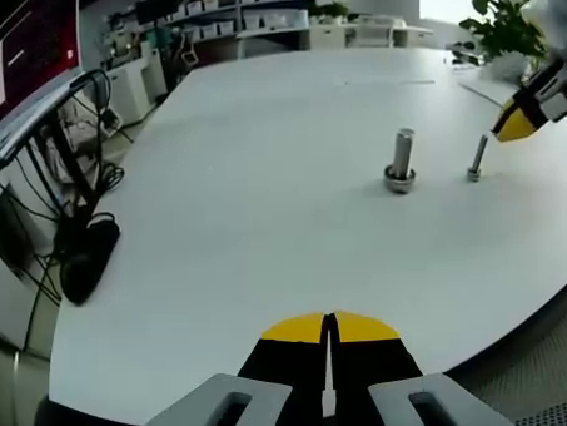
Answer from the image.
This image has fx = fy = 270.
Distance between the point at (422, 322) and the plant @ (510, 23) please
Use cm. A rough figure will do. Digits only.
105
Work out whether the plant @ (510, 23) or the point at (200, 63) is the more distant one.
point at (200, 63)
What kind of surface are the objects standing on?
A smooth white tabletop
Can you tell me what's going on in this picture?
A gripper with yellow-tipped black fingers faces a white table where two metal bolts stand upright, with another yellow-tipped gripper at the right and shelves and plants in the background.
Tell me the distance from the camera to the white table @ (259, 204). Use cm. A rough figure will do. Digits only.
29
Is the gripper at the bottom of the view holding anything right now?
No, its yellow-tipped fingers are closed together with nothing visible between them.
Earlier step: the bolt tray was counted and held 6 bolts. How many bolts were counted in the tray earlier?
6 bolts
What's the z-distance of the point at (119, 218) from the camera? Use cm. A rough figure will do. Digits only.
30
